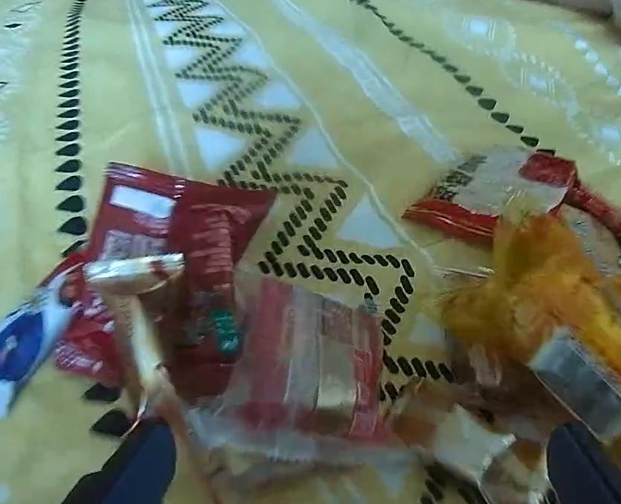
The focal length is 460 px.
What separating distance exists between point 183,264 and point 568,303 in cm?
15.6

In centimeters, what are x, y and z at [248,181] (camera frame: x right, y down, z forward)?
(-3.7, -4.3, 26.9)

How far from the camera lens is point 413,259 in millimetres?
236

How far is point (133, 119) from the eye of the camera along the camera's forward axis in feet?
1.00

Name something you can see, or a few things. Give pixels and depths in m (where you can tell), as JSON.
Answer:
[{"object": "clear-wrapped red pack", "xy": [311, 361]}, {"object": "orange bag", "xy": [556, 287], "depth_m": 0.148}]

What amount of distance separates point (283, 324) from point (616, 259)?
0.20 m

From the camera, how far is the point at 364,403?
159mm

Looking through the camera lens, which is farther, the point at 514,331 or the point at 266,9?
the point at 266,9

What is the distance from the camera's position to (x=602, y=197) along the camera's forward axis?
11.18 inches

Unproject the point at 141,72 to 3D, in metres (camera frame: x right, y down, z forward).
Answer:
(-0.148, -0.158, 0.354)

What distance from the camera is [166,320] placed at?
0.593 ft

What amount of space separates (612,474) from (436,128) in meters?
0.29

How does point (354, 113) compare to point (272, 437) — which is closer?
point (272, 437)

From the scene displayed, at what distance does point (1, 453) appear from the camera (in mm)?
146

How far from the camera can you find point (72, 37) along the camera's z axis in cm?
41.1

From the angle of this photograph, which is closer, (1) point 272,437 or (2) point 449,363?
(1) point 272,437

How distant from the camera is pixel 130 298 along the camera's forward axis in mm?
179

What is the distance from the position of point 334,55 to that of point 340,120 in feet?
0.35
